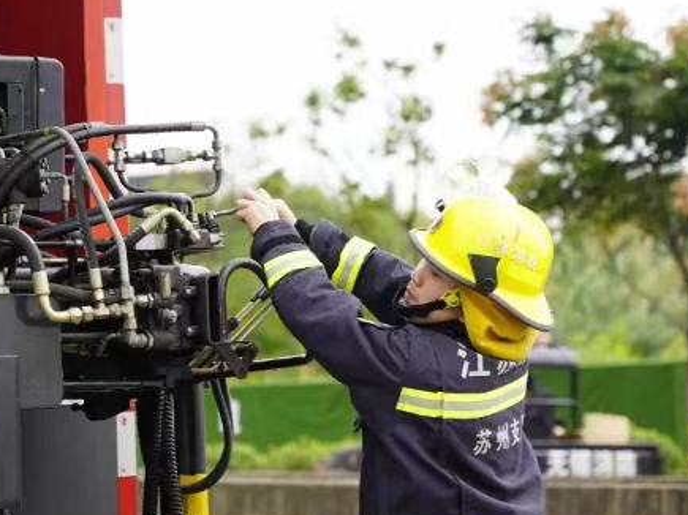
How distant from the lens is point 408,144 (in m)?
25.9

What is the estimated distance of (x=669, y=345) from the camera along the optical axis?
43662mm

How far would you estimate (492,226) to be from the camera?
4648 millimetres

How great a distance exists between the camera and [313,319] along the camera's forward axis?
4604mm

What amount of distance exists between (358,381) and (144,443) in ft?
1.87

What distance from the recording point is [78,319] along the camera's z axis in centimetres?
398

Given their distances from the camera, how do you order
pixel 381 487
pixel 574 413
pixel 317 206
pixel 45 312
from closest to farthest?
pixel 45 312 < pixel 381 487 < pixel 574 413 < pixel 317 206

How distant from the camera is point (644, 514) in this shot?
11997 millimetres

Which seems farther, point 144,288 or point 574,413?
point 574,413

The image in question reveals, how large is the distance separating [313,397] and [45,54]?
2243 cm

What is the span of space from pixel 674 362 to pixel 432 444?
21.0 m

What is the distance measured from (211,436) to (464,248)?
78.8 ft

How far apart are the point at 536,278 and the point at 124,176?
100 cm

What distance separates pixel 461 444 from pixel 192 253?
723 mm

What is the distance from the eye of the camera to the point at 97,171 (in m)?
4.88

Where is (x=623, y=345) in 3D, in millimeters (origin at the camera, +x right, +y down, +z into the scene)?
(6112, 1918, 45519)

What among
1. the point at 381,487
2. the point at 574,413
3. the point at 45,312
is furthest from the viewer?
the point at 574,413

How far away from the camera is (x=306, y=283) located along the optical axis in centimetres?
463

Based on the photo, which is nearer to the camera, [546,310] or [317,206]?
[546,310]

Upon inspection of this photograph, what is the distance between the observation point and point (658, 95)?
1914 cm

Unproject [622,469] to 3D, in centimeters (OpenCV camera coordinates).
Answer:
(254, 194, 1901)

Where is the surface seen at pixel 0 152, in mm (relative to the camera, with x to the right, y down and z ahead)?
(-735, -226, 4440)

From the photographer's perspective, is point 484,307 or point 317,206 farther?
point 317,206
